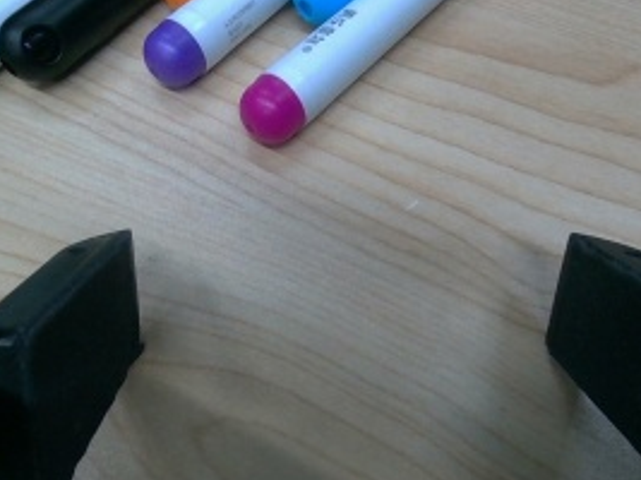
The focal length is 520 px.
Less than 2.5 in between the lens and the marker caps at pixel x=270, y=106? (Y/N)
N.
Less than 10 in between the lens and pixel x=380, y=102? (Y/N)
Y.
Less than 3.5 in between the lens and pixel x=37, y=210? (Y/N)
N.
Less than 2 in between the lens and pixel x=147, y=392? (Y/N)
N.
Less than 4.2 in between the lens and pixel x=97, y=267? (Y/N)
Y.
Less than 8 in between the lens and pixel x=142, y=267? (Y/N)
Y.
